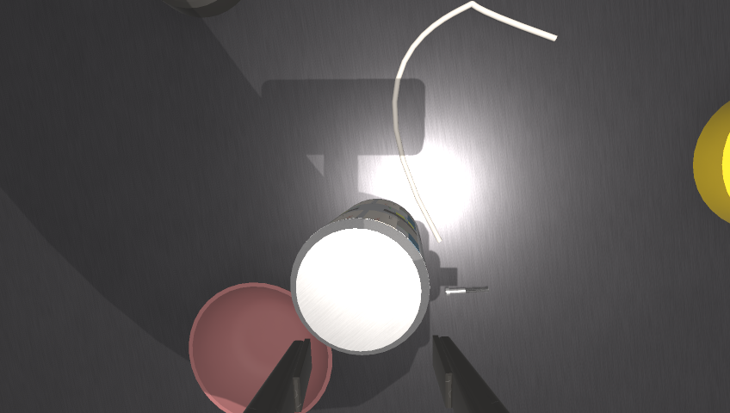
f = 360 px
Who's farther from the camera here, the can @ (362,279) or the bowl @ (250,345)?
The bowl
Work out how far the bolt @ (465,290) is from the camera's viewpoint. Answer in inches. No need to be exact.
Roughly 11 in
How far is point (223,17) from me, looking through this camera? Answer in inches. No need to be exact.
Roughly 11 in
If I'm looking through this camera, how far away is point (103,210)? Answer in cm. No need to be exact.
Roughly 31 cm
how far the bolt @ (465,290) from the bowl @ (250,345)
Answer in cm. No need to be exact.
Roughly 18 cm
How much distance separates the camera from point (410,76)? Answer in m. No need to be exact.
Roughly 0.27 m
